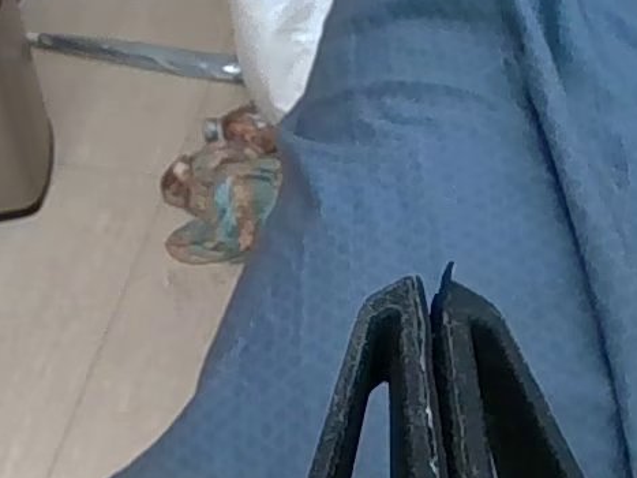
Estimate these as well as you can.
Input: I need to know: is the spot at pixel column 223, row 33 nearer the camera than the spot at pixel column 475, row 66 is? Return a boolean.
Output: False
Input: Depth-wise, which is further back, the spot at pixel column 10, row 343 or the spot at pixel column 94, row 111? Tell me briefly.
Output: Probably the spot at pixel column 94, row 111.
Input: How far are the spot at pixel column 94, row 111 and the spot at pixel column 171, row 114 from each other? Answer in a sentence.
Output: I'd say 13.0 cm.
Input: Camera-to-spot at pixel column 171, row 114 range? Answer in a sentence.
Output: The camera is 152.6 cm from the spot at pixel column 171, row 114.
